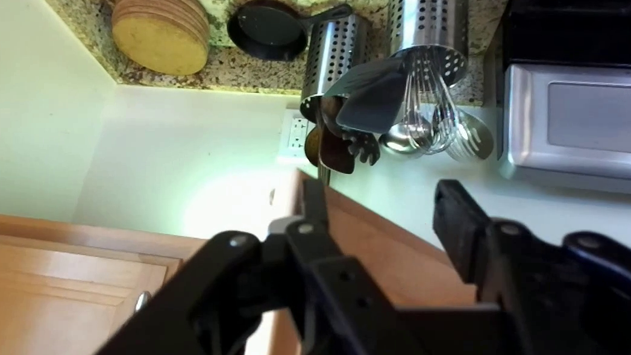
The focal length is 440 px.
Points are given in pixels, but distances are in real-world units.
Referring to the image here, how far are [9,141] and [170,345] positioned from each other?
0.759m

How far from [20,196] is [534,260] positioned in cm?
81.4

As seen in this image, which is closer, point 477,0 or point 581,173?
point 581,173

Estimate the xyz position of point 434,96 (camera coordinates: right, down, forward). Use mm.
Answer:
(178, -122, 669)

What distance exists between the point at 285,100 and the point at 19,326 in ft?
1.965

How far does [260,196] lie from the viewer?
832mm

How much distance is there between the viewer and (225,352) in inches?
4.32

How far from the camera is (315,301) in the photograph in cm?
9.6

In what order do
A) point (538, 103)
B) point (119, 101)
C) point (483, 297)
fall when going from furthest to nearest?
point (119, 101) → point (538, 103) → point (483, 297)

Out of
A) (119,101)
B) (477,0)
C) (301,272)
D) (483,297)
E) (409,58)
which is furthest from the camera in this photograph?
(119,101)

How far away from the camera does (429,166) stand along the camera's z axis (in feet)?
2.690

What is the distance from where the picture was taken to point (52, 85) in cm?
76.4

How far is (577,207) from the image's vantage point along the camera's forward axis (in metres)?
0.769

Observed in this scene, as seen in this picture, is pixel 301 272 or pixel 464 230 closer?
pixel 301 272

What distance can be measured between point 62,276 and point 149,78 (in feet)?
1.916

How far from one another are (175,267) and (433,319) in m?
0.408

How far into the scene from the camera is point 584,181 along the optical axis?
2.223 feet

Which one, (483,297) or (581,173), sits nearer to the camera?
(483,297)

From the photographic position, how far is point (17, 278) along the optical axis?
0.469m

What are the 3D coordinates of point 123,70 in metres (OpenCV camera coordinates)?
(-0.417, -0.234, 0.946)

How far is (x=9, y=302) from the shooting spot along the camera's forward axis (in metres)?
0.464

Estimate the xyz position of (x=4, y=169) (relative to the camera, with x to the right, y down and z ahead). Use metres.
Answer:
(-0.487, -0.012, 0.677)

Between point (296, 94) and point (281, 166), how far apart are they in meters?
0.161
